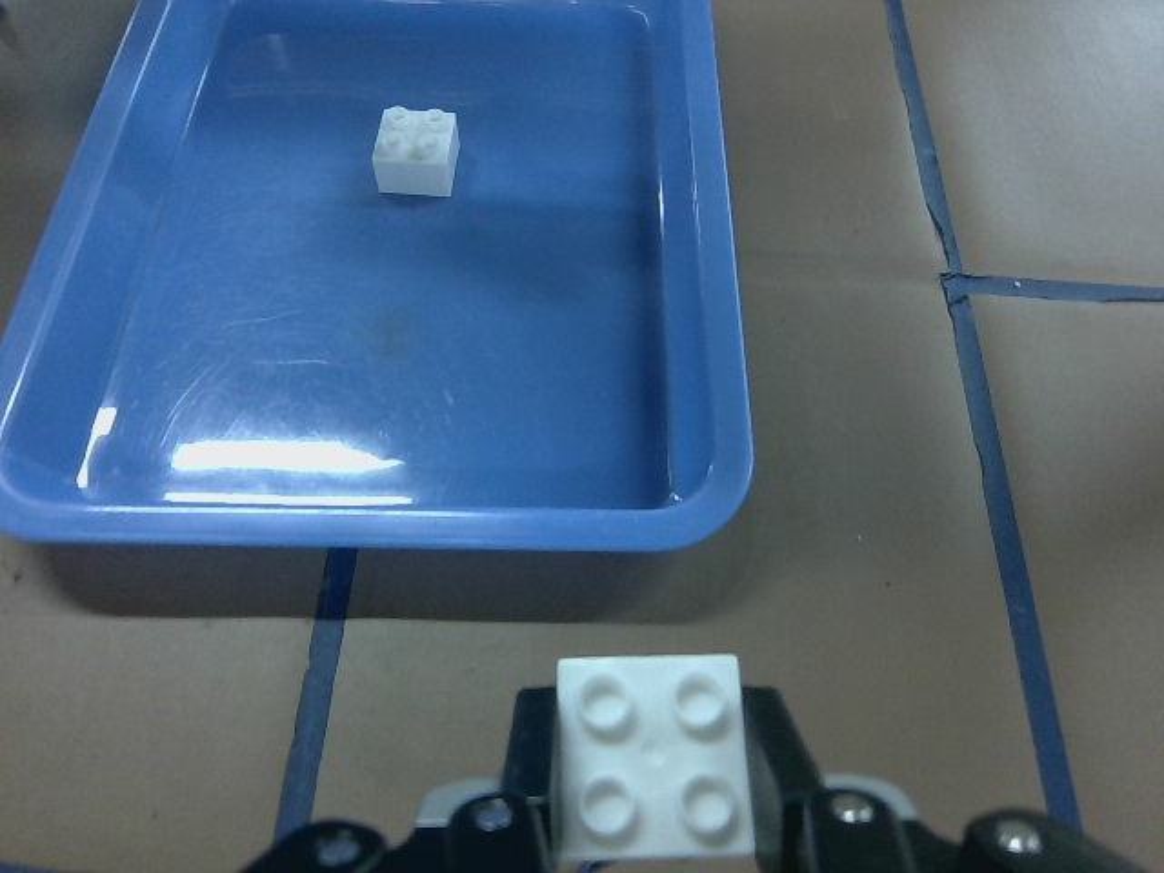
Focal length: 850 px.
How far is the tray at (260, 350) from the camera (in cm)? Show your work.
Actual size ≈ 26.0 cm
Opposite edges: (30, 275), (733, 275)
Apparent size = 733 − 30 = 703 px
Depth = focal length × actual size / apparent size = 850 × 26.0 / 703 = 31.4 cm
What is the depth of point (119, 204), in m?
0.344
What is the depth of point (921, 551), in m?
0.304
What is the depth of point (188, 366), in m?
0.328
